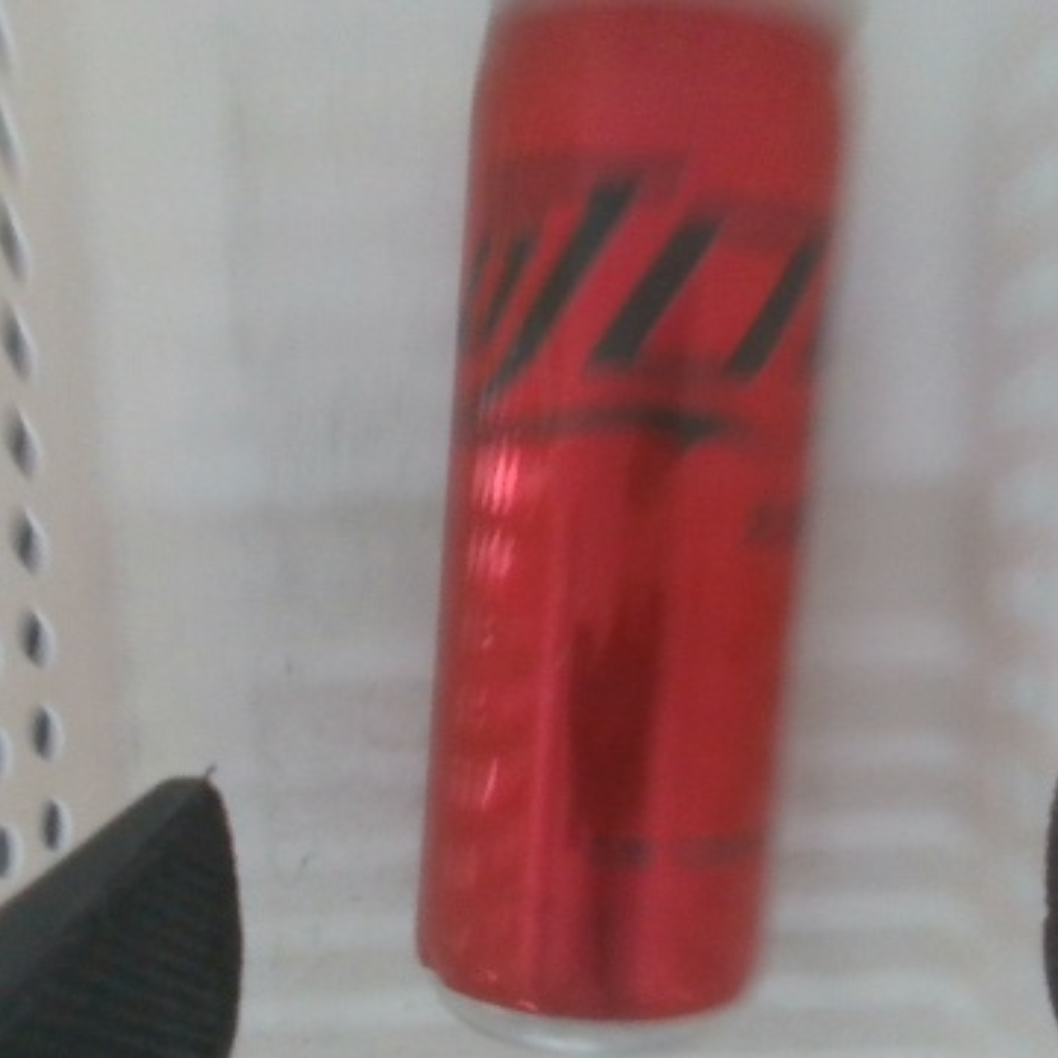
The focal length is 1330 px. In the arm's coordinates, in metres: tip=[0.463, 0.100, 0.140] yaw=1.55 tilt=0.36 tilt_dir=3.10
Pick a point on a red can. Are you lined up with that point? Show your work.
Red can: pixel (624, 559)
Where the gripper would land: (631, 733)
Error right in the image ~ 0.000 m
Error up in the image ~ 0.024 m
Image right, in the arm's axes = (cos(yaw), sin(yaw)) = (cos(1.55), sin(1.55)) = (0.021, 1.000)
Image up, in the arm's axes = (-sin(yaw), cos(yaw)) = (-1.000, 0.021)
Move = error right * image right + error up * image up = 0.000 * (0.021, 1.000) + 0.024 * (-1.000, 0.021) = (-0.024, 0.001) m
New position = tip + move = (0.463, 0.100) + (-0.024, 0.001) = (0.439, 0.101) m
Distance to move = sqrt((-0.024)**2 + 0.001**2) = 0.024 m
Lined up (within 0.02 m)? 0.024 >= 0.02, so no
